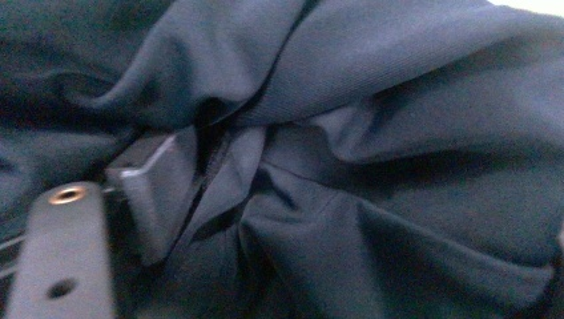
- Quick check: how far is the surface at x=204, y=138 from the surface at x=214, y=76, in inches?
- Roughly 1.0in
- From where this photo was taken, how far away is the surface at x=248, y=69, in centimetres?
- Roughly 8.9cm
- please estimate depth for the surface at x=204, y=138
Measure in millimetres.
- Roughly 104mm
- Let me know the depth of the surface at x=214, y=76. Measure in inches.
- Roughly 3.4in
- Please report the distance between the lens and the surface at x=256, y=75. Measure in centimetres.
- Roughly 9.0cm
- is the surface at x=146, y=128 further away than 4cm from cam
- Yes
